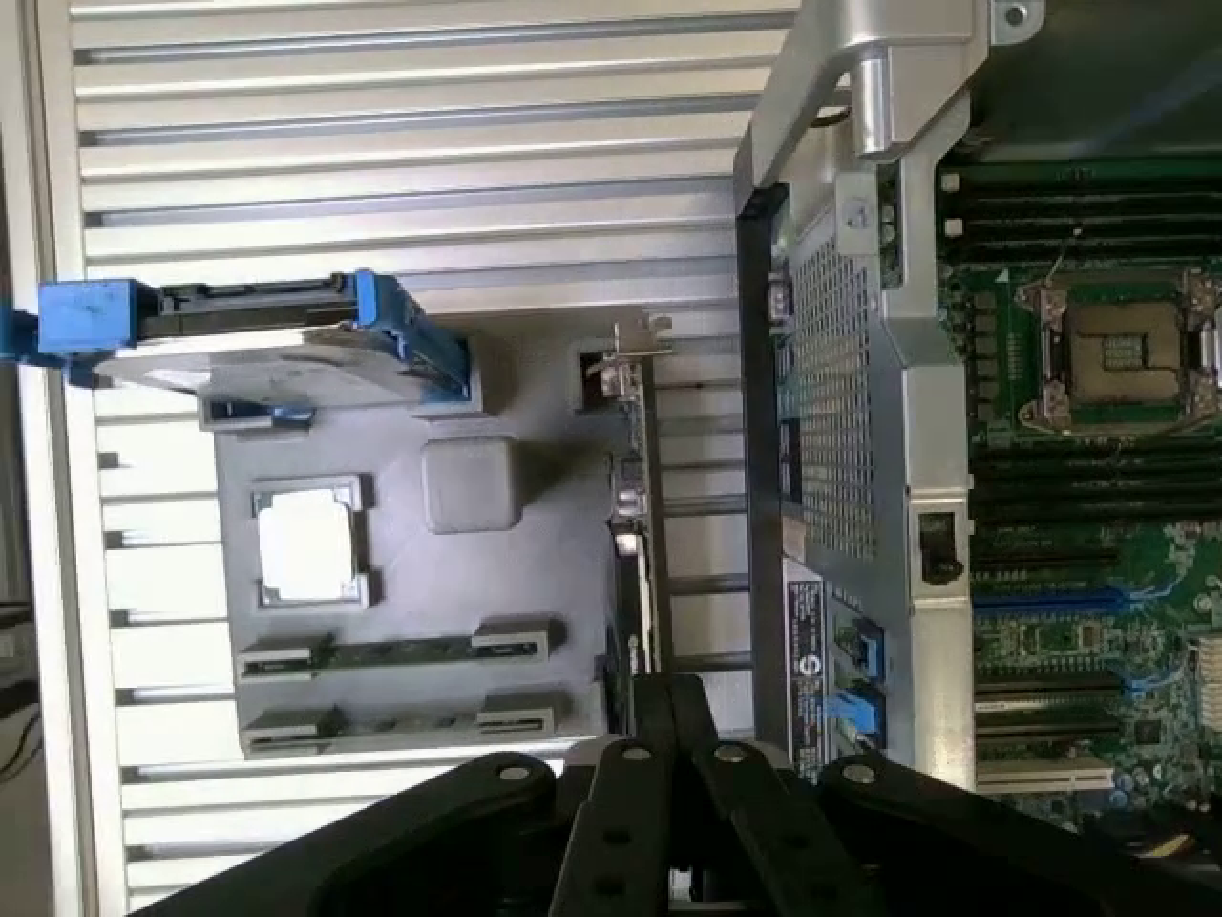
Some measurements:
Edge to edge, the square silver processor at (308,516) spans 5 cm.
